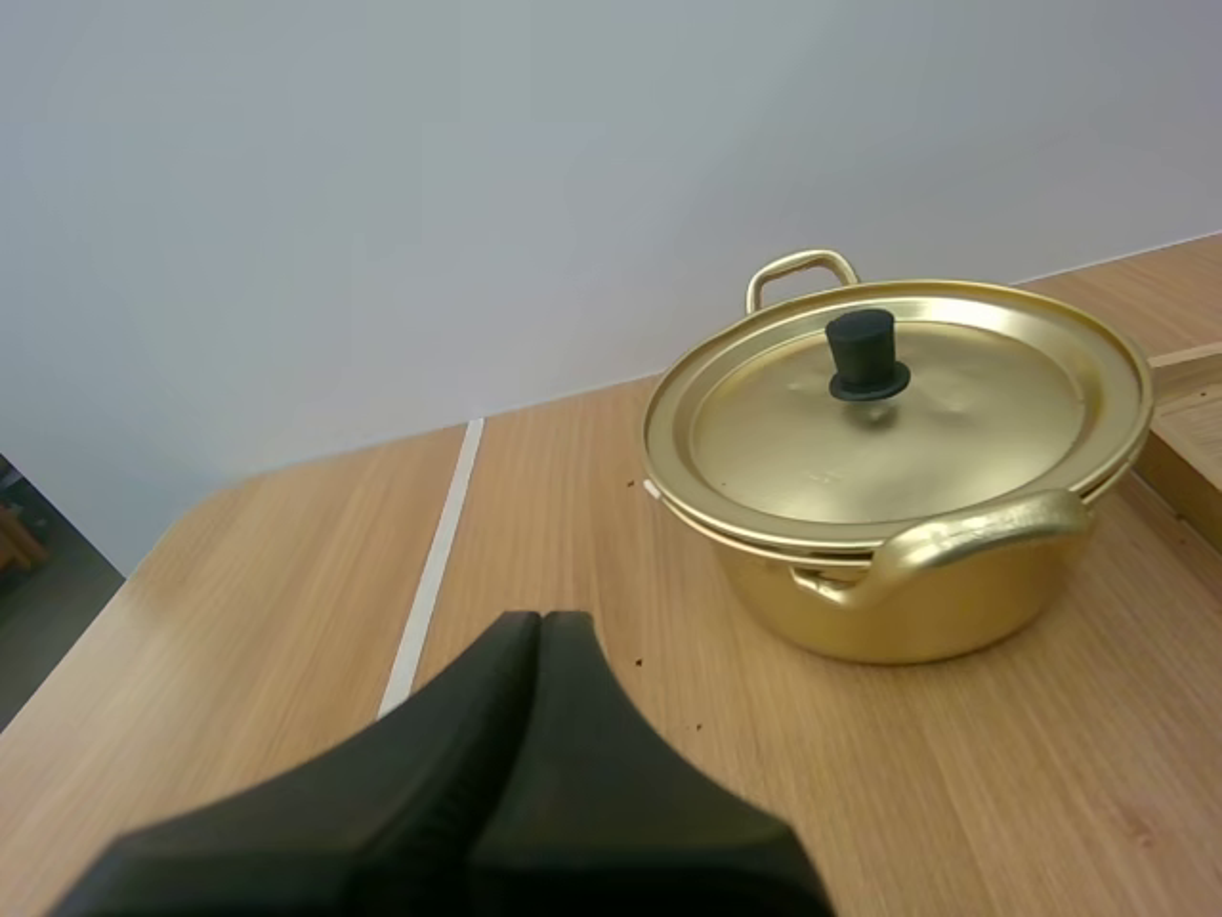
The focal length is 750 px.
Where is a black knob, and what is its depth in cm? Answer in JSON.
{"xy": [867, 356], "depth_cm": 24.8}
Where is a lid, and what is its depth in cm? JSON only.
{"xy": [898, 409], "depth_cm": 24.7}
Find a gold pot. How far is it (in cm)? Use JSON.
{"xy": [898, 593], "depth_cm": 19.5}
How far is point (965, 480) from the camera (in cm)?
21.9
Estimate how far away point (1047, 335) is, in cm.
26.9
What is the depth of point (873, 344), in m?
0.246
